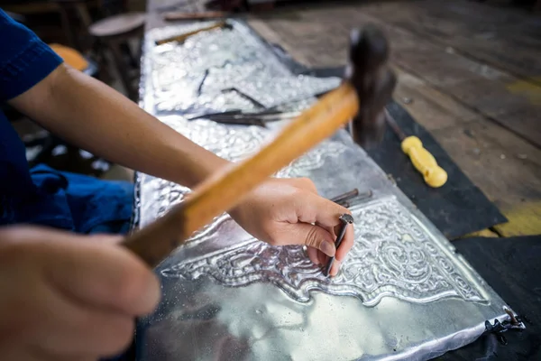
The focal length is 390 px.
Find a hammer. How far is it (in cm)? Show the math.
Pixel: (285, 147)
Opposite edges: (139, 255), (388, 69)
Apparent size = √((388 - 139)² + (255 - 69)²) = 311 px
Actual size ≈ 23.5 cm
Distance = focal length × actual size / apparent size = 390 × 23.5 / 311 = 29.5 cm
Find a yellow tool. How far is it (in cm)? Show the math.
Pixel: (419, 156)
Opposite edges: (385, 110), (442, 185)
Apparent size = √((442 - 385)² + (185 - 110)²) = 94 px
Actual size ≈ 14.9 cm
Distance = focal length × actual size / apparent size = 390 × 14.9 / 94 = 61.8 cm
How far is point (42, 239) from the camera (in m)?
0.22
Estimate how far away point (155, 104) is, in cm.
75.3
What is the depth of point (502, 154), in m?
0.67
